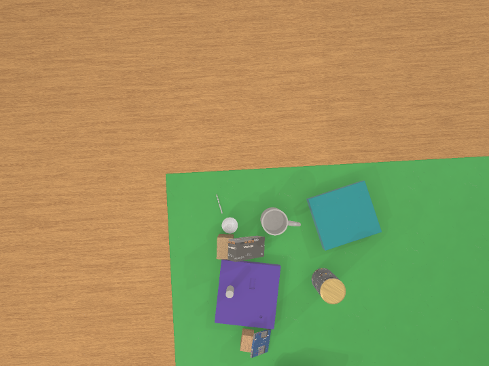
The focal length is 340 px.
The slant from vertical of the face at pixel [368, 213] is 90°.
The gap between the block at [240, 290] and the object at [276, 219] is 9.3 cm.
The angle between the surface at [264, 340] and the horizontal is 46°.
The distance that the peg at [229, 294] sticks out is 4.8 cm.
